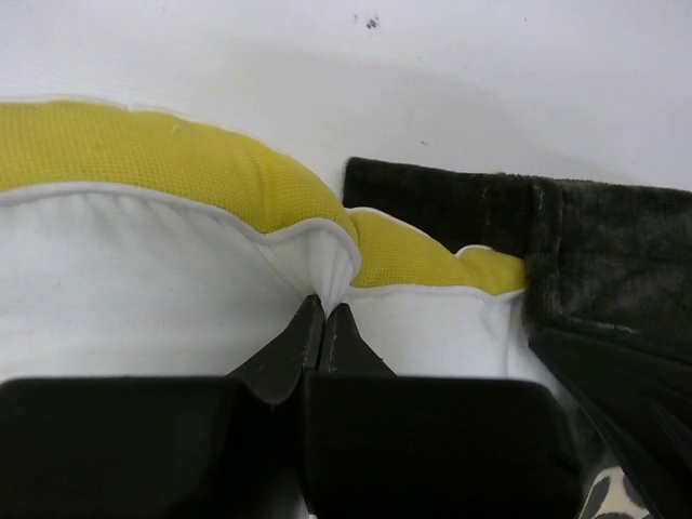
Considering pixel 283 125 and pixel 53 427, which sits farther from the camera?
pixel 283 125

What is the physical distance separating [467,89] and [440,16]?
0.072 meters

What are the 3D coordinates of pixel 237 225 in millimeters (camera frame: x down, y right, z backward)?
(-13, -36, -142)

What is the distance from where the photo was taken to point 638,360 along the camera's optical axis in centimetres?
12.6

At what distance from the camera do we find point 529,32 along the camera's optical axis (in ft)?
1.432

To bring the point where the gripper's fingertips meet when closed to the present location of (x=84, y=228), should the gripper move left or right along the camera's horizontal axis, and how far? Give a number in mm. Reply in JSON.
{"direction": "left", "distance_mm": 79}

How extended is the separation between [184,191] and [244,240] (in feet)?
0.082

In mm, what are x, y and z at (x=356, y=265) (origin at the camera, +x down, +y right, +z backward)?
(1, 4, -154)

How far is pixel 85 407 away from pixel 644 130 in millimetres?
612

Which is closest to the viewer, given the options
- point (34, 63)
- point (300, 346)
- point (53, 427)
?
point (53, 427)

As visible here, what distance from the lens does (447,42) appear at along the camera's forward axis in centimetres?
40.6

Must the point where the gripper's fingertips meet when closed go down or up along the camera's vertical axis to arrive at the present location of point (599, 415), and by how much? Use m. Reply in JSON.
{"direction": "down", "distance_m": 0.034}

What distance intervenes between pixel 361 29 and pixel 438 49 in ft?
0.257

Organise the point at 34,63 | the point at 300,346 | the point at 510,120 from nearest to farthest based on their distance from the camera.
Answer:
1. the point at 300,346
2. the point at 34,63
3. the point at 510,120

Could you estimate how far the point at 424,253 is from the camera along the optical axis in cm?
17.7

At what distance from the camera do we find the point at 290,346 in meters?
0.099

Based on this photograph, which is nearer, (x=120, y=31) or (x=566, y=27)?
(x=120, y=31)

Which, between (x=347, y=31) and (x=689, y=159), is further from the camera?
(x=689, y=159)

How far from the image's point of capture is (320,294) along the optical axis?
0.144 meters

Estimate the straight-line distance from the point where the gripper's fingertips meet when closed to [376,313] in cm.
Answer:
2.7

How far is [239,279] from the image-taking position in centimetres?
15.2

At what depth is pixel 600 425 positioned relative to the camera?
5.48 inches

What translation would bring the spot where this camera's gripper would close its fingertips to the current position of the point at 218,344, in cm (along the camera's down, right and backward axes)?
(1.4, -4.3, -1.4)

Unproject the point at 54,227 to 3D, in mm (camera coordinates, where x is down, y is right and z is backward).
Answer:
(-12, -94, -136)

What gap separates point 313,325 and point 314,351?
1.5 centimetres

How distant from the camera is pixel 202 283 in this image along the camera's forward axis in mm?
152

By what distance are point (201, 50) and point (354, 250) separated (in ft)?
0.903
